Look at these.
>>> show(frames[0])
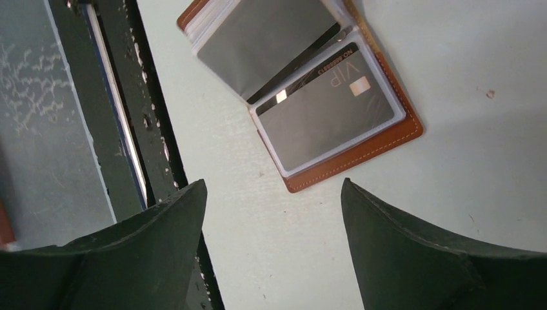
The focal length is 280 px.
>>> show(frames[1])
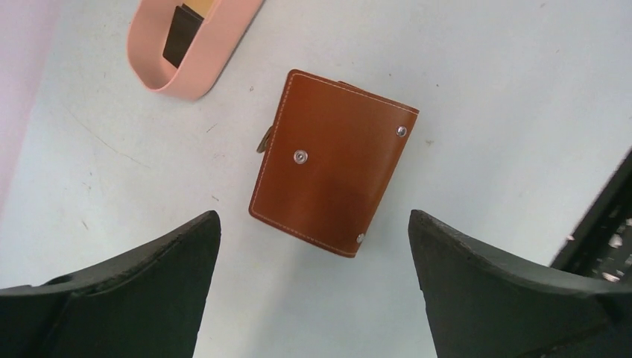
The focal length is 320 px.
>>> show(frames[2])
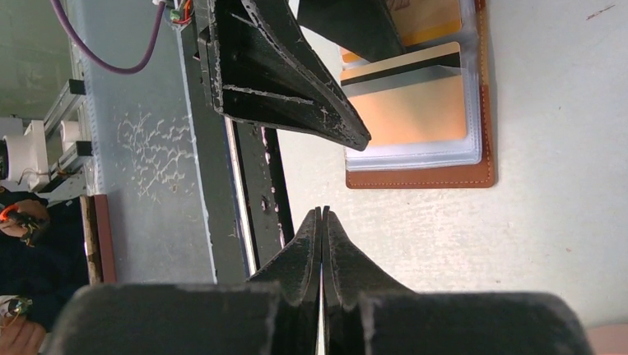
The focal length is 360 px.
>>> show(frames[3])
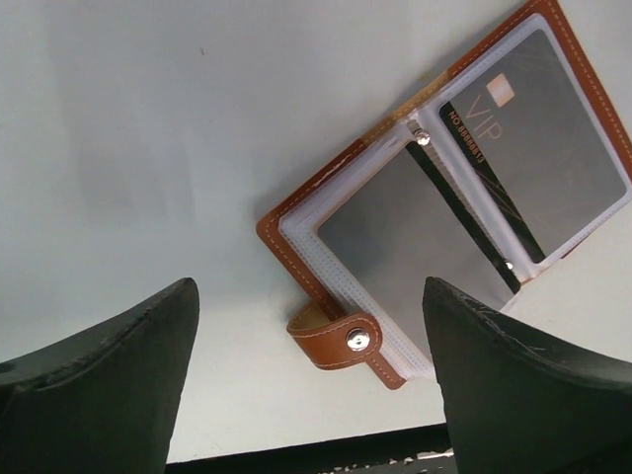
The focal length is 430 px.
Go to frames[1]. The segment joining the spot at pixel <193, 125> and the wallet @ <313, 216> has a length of 182 millimetres.
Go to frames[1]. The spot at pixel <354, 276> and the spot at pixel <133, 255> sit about 159 millimetres from each other.
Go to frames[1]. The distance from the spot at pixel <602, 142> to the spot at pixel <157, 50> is 375 millimetres.
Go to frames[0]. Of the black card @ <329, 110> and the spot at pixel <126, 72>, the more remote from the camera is the spot at pixel <126, 72>.
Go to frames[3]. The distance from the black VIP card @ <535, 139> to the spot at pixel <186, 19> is 147 millimetres.
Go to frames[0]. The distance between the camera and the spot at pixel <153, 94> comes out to 275 millimetres.
